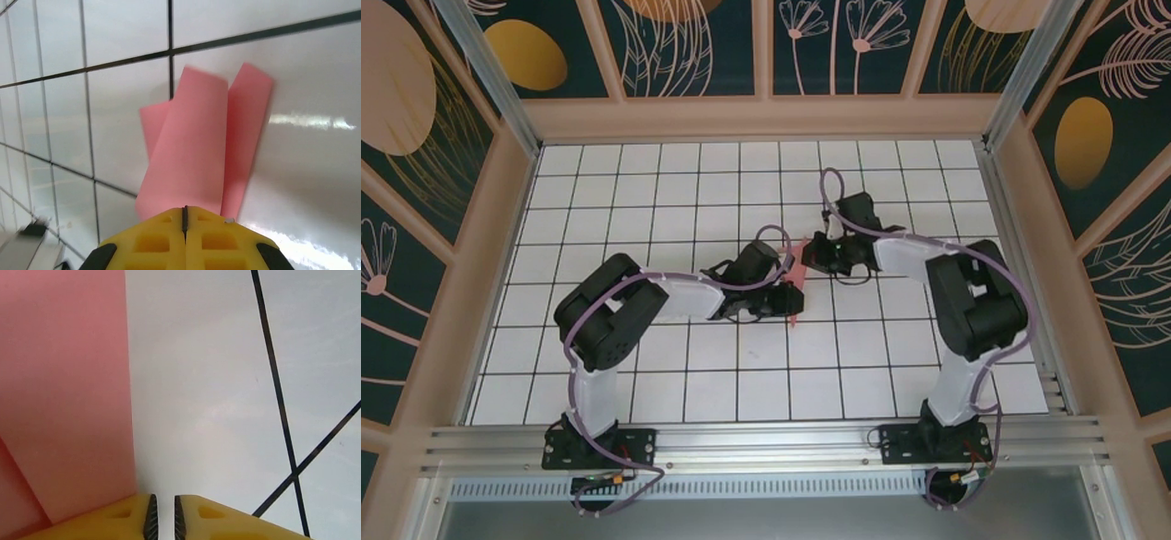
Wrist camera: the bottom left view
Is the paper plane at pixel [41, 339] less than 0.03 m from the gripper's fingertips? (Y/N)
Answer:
N.
